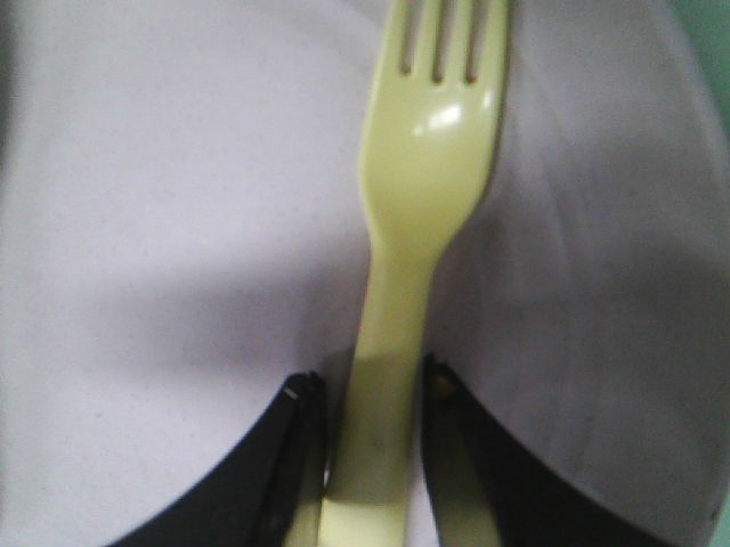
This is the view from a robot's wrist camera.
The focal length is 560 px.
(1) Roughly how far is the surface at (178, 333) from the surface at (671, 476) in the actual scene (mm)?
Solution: Estimated: 105 mm.
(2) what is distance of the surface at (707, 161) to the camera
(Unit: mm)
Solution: It's 100 mm away.
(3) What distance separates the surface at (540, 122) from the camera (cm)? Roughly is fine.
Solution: I'd say 11 cm.
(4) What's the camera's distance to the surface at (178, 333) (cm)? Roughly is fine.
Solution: Around 13 cm.
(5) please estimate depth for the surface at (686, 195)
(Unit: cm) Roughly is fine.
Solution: The depth is 10 cm.
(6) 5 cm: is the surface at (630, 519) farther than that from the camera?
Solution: Yes
